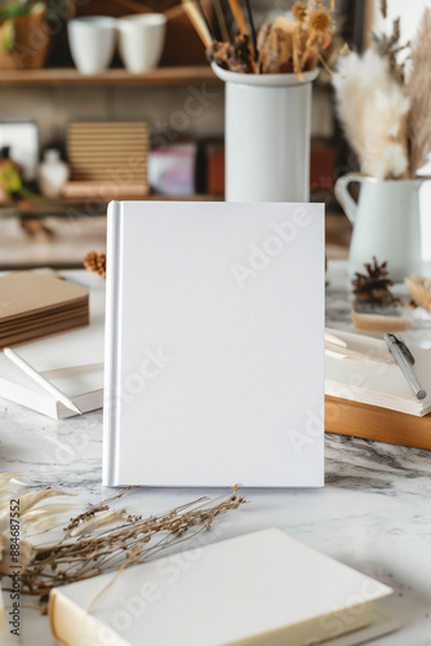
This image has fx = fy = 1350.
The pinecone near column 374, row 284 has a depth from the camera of 1.6 m.
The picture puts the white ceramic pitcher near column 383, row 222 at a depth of 1.6 m.
